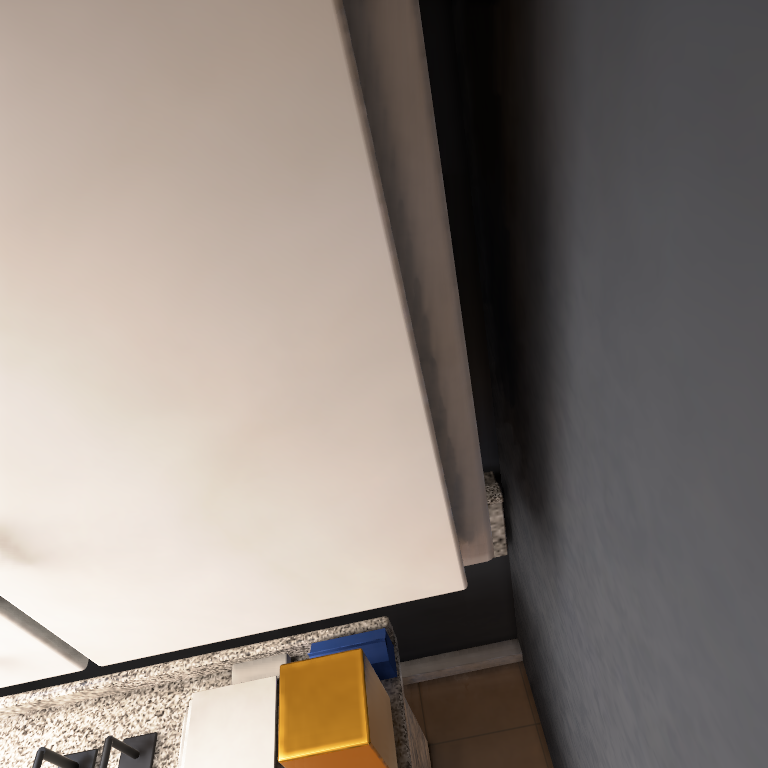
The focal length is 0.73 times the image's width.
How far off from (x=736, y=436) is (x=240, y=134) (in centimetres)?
38.0

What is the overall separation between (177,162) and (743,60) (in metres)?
0.35

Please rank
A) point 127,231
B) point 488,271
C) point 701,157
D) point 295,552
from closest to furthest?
point 701,157
point 127,231
point 295,552
point 488,271

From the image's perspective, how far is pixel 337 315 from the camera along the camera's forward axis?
1.726 ft

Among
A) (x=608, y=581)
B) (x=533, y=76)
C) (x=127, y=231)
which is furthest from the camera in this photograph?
(x=608, y=581)

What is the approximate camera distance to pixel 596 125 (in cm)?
41.4

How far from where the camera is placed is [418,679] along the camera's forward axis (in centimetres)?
223.7

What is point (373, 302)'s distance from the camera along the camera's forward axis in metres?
0.52

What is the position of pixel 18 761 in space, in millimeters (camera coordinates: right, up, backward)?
(-935, -965, -1456)

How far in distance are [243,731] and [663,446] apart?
4.359 ft

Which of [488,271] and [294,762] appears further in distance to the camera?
[294,762]

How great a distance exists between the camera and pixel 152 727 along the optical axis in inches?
57.06

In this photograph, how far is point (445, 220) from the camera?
563 mm

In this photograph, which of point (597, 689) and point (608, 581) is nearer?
point (608, 581)

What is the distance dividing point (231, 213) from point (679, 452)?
14.95 inches

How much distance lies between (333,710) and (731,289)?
1.10m

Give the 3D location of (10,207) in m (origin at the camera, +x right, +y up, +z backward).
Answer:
(-0.280, 0.132, -0.427)

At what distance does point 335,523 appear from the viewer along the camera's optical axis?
0.74 metres

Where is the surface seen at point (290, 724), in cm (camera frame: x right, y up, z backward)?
(-18.2, -66.2, -110.6)

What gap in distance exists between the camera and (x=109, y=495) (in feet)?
2.15

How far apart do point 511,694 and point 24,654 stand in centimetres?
181.9

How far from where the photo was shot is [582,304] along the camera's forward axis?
0.54 meters

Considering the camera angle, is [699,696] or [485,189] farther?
[485,189]
